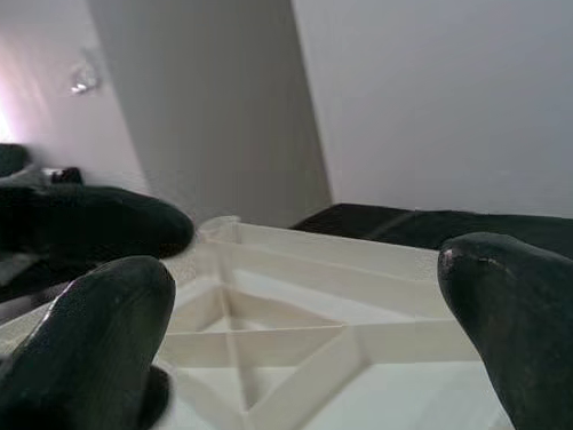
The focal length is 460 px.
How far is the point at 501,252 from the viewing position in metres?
0.083

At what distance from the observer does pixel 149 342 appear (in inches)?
3.24

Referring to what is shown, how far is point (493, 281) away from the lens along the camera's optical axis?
8.2cm

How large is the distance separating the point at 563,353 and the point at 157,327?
0.066 m

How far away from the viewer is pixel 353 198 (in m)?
0.846

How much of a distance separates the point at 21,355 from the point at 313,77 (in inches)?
33.12

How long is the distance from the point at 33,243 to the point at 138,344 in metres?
0.104

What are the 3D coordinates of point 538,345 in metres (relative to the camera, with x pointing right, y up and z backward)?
(0.037, -0.019, -0.070)

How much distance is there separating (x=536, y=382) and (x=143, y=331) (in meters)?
0.063

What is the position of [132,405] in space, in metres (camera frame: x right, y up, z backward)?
(-0.025, -0.031, -0.074)

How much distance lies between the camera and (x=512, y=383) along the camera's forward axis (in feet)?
0.254

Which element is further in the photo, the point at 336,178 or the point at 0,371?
the point at 336,178

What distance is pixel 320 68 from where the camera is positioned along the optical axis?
2.753ft

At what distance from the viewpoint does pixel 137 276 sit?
0.081 meters

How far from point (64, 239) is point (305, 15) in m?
0.779

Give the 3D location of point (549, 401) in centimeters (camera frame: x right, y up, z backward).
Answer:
(3.8, -2.7, -6.8)

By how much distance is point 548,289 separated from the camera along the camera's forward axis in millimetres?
70

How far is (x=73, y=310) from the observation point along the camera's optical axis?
0.068 m
